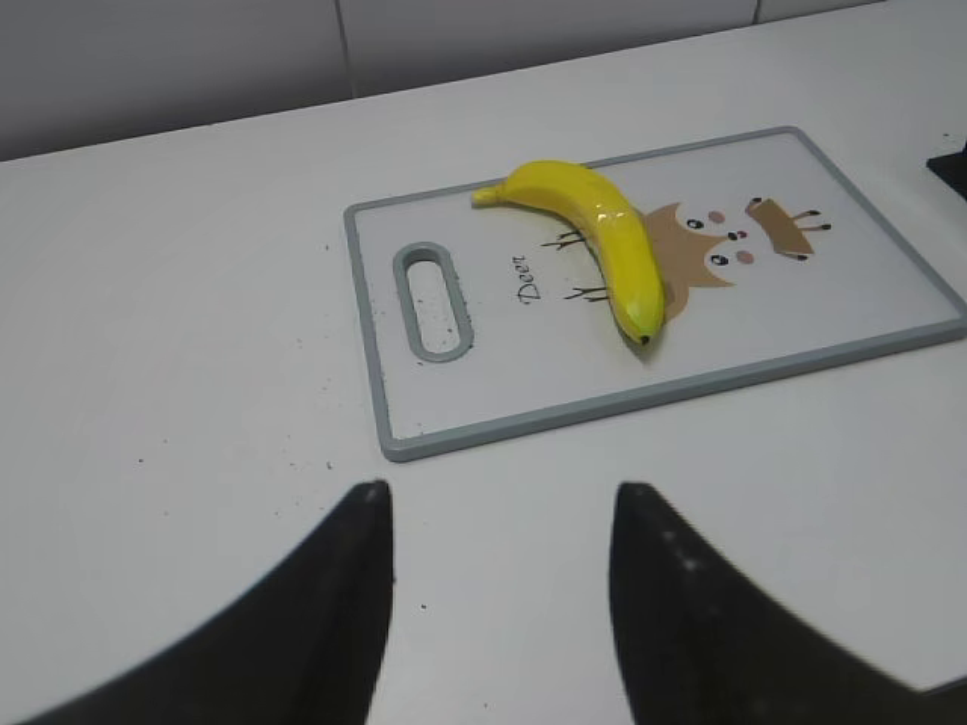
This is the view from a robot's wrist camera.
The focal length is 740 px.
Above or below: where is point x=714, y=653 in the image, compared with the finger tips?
below
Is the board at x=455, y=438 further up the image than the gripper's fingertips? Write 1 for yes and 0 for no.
1
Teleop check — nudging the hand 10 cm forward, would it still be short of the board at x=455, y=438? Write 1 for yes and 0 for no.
1
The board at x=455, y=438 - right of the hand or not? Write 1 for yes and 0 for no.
0
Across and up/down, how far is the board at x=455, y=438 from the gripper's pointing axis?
left 2.0 cm, down 12.0 cm
